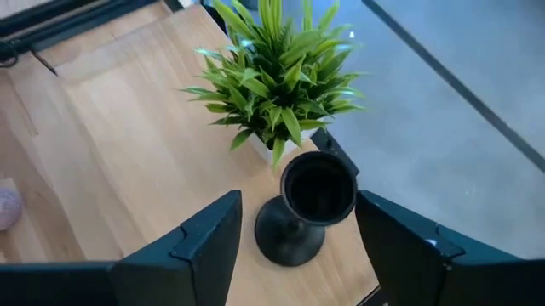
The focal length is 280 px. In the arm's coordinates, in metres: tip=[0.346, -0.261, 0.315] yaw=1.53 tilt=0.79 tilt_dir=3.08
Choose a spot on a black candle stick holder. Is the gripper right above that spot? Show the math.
Black candle stick holder: pixel (312, 204)
Where the gripper would land: (301, 210)
Offset right in the picture ≈ 0.006 m
Offset up in the picture ≈ 0.004 m
Picture right, in the arm's axes = (cos(yaw), sin(yaw)) = (cos(1.53), sin(1.53)) = (0.041, 0.999)
Picture up, in the arm's axes = (-sin(yaw), cos(yaw)) = (-0.999, 0.041)
Move = offset right × picture right + offset up × picture up = 0.006 × (0.041, 0.999) + 0.004 × (-0.999, 0.041) = (-0.004, 0.006) m
Target = tip + move = (0.346, -0.261) + (-0.004, 0.006) = (0.342, -0.255) m
Length of the move = √((-0.004)² + 0.006²) = 0.007 m
Lined up (within 0.02 m)? 0.007 < 0.02, so yes
